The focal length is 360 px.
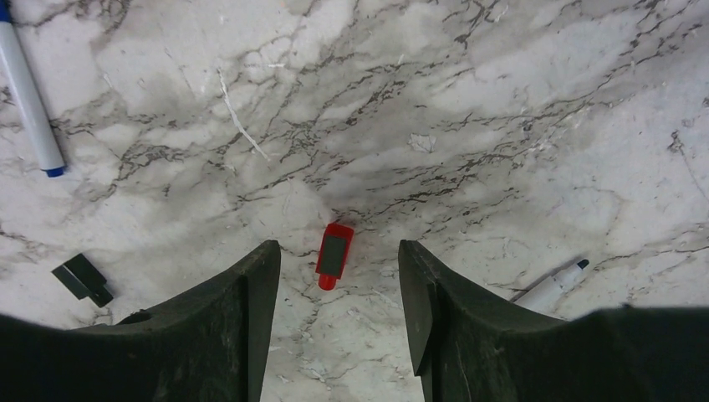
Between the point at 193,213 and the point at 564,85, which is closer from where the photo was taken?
the point at 564,85

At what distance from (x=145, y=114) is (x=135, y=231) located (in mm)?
68

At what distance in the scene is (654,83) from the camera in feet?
0.442

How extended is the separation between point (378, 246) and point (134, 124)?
0.435 ft

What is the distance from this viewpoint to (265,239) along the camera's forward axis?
18.9cm

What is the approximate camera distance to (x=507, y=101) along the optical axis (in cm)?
14.5

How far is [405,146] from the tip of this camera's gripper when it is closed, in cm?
5.2

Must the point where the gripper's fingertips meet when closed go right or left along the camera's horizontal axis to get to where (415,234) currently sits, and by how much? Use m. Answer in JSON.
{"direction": "right", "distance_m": 0.035}

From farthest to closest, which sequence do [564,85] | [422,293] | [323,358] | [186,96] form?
[323,358] → [186,96] → [564,85] → [422,293]

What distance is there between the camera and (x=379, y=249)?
181mm

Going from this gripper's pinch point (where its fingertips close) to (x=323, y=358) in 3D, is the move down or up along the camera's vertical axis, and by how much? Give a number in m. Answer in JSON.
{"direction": "down", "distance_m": 0.075}

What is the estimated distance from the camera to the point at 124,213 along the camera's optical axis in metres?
0.196

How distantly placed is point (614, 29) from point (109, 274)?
27.8cm

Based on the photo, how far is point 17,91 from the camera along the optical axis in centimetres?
16.7

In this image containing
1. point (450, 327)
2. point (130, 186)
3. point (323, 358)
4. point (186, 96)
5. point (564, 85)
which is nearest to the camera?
point (450, 327)

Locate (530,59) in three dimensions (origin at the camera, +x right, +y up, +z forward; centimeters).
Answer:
(6.6, 5.5, 13.8)

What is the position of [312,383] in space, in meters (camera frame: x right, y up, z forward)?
(-0.028, -0.113, 0.227)

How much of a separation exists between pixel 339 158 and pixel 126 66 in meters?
0.105

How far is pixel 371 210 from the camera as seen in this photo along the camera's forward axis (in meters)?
0.173

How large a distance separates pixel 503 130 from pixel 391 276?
88mm

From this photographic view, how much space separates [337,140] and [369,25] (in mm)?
48

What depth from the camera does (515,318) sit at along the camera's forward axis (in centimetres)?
7.0

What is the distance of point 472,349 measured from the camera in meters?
0.062

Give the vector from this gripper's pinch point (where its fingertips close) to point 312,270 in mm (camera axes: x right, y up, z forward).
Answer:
(-17, -17, 44)

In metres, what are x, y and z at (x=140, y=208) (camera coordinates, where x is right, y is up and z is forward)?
(-0.117, -0.003, 0.193)

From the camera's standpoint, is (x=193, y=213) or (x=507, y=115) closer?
(x=507, y=115)
